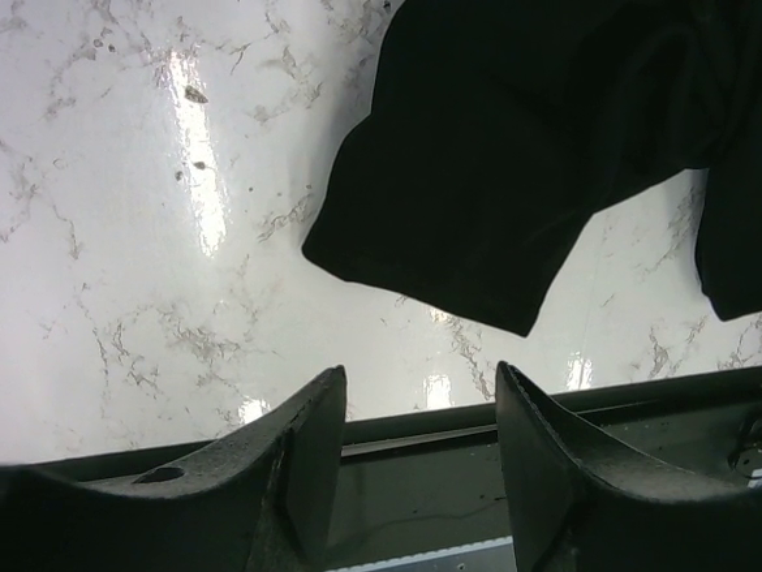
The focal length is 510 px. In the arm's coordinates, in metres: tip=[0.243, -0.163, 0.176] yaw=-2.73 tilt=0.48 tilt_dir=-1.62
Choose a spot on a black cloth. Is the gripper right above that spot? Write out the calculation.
Black cloth: pixel (522, 116)
Spot straight below the gripper: (360, 232)
Offset right in the picture ≈ 0.077 m
Offset up in the picture ≈ 0.059 m
Picture right, in the arm's axes = (cos(yaw), sin(yaw)) = (cos(-2.73), sin(-2.73)) = (-0.916, -0.400)
Picture up, in the arm's axes = (-sin(yaw), cos(yaw)) = (0.400, -0.916)
Move = offset right × picture right + offset up × picture up = 0.077 × (-0.916, -0.400) + 0.059 × (0.400, -0.916) = (-0.047, -0.085) m
Goal = tip + move = (0.243, -0.163) + (-0.047, -0.085) = (0.196, -0.248) m
Length of the move = √((-0.047)² + (-0.085)²) = 0.097 m
Lined up (within 0.02 m)? 0.097 ≥ 0.02, so no
